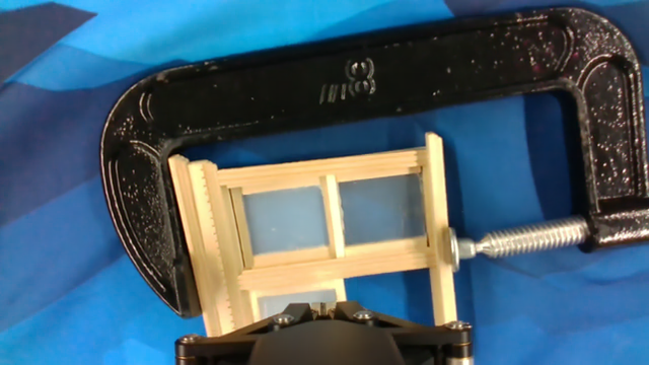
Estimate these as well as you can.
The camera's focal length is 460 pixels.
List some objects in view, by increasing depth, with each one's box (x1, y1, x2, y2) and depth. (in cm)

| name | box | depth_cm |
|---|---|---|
| black metal C-clamp | [101, 8, 649, 316] | 24.3 |
| miniature wooden window frame | [168, 133, 456, 336] | 27.0 |

